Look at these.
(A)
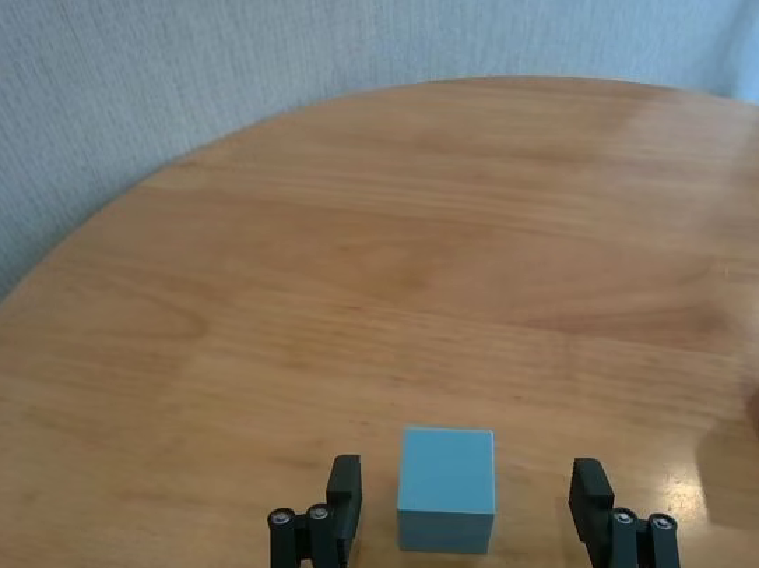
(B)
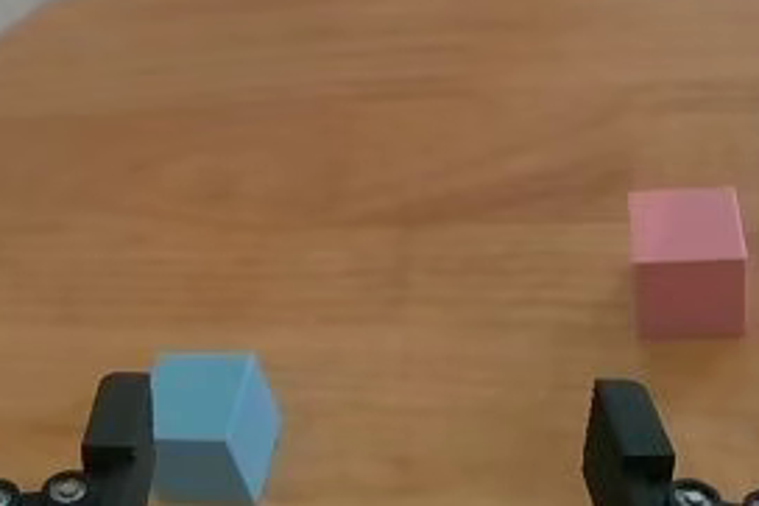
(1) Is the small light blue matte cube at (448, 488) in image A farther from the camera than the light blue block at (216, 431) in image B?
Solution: no
